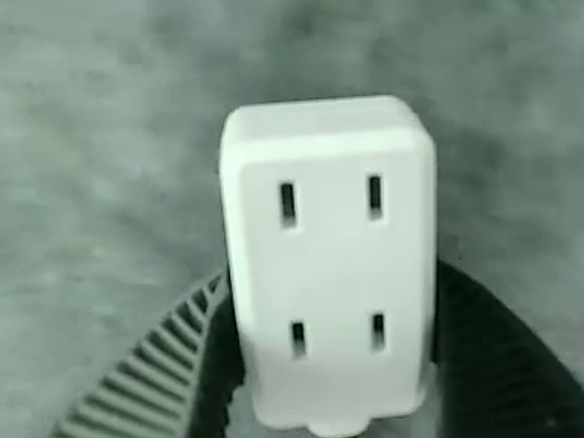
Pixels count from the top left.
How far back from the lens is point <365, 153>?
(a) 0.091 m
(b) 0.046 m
(a)
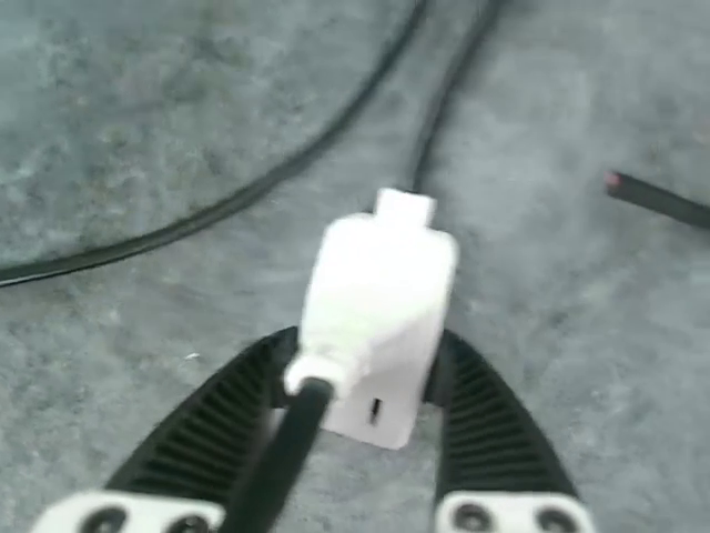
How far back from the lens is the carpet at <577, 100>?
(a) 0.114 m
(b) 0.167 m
(a)
